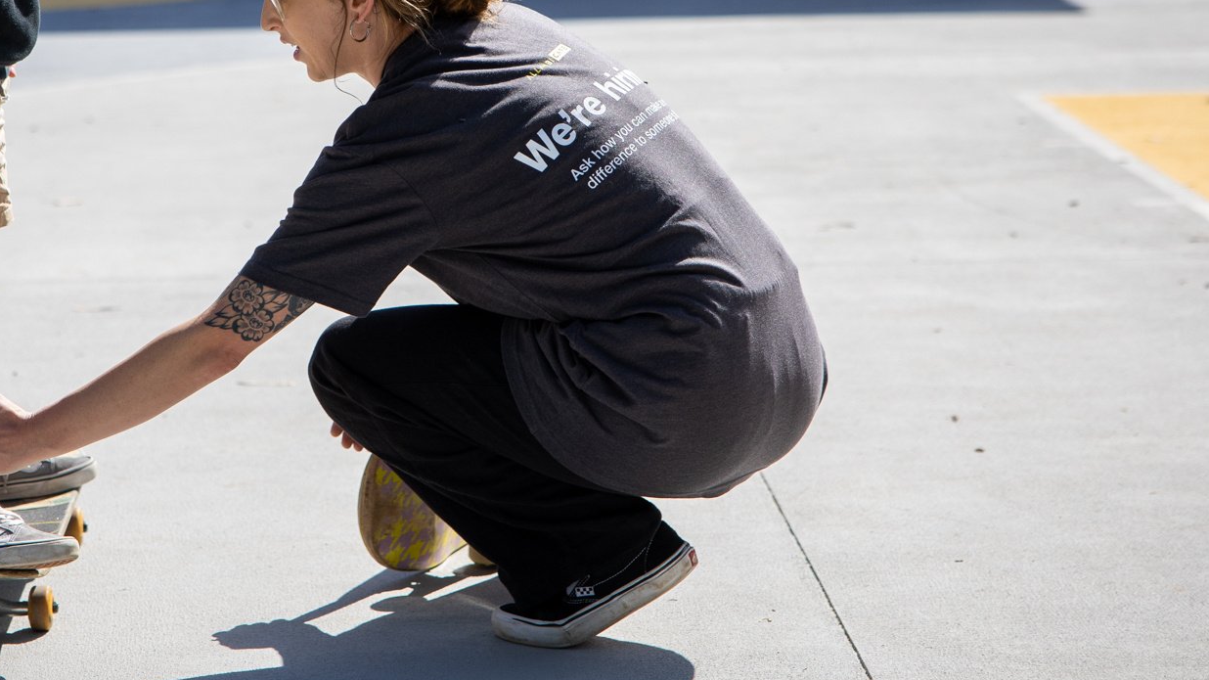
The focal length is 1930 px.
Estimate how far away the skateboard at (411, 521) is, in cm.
337.3
